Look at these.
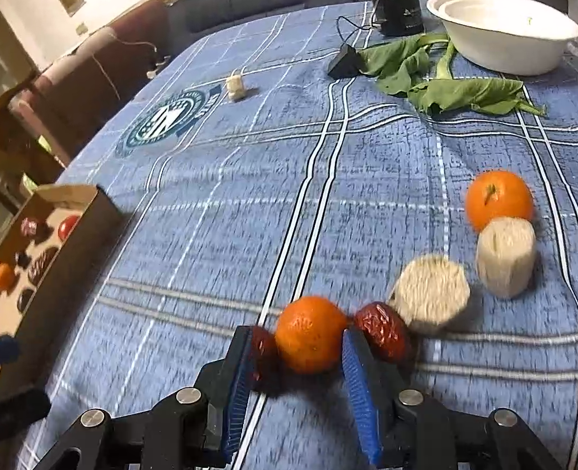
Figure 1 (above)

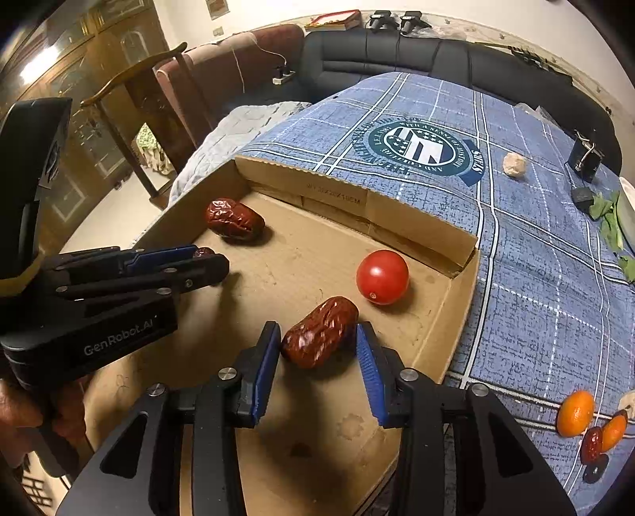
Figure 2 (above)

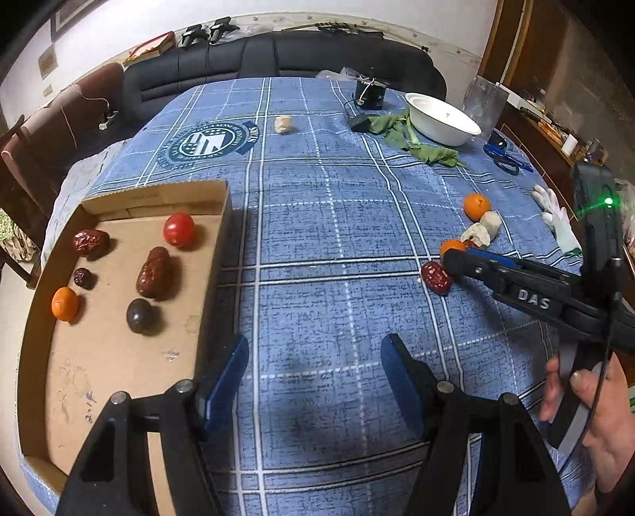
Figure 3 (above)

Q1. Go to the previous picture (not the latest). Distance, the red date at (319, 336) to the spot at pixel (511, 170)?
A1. The distance is about 25 cm.

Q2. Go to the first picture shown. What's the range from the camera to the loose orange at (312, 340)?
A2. It's 11 cm away.

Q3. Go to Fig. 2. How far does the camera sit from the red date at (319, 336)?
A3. Maybe 11 cm.

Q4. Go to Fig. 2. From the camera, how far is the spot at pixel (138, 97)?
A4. Looks like 52 cm.

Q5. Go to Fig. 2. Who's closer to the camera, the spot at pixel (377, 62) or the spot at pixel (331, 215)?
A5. I'd say the spot at pixel (331, 215).

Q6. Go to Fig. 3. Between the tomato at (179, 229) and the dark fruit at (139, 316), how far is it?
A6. Roughly 8 cm in a straight line.

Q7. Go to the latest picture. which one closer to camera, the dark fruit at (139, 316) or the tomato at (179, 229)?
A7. The dark fruit.

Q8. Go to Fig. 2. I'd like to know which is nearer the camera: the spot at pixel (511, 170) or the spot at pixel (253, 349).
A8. It's the spot at pixel (253, 349).

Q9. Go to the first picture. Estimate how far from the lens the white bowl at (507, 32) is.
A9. Around 16 cm.

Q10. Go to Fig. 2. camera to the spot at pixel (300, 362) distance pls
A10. Maybe 10 cm.

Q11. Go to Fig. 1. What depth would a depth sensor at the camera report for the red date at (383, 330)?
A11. About 11 cm.

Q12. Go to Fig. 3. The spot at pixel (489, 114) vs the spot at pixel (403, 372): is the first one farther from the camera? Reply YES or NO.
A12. YES

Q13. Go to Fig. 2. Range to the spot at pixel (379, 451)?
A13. Estimated at 9 cm.

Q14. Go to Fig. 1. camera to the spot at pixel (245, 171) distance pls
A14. 23 cm from the camera.

